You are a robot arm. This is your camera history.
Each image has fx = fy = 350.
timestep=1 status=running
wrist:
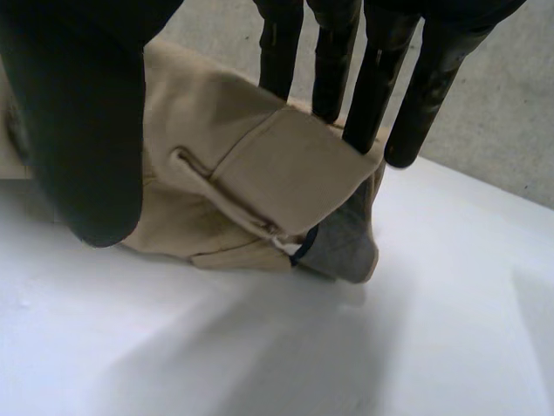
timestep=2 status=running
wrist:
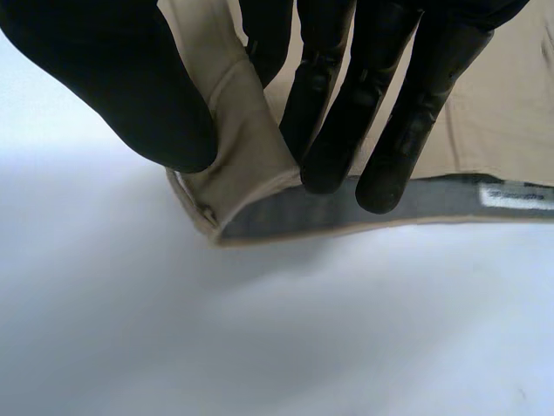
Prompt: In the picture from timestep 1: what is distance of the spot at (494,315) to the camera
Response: Approx. 0.246 m.

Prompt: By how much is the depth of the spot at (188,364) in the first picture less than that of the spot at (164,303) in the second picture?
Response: 0.023 m.

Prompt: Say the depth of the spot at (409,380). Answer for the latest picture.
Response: Approx. 0.190 m.

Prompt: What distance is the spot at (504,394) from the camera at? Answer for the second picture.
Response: Approx. 0.199 m.

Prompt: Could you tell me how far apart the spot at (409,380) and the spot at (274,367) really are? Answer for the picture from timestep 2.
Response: Approx. 0.077 m.

